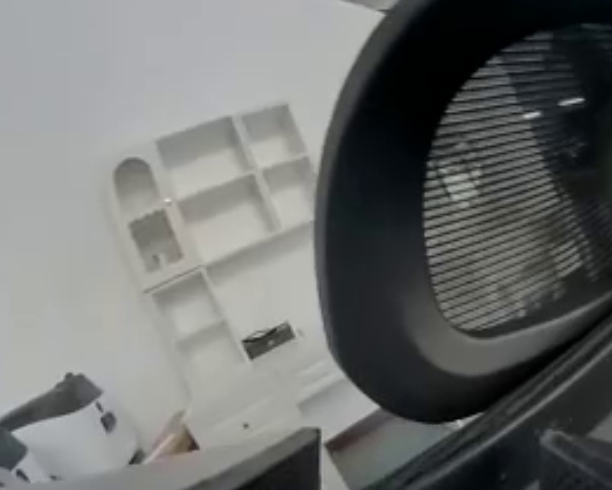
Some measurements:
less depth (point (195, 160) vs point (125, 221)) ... point (125, 221)
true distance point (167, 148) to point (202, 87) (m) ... 0.41
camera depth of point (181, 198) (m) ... 1.72
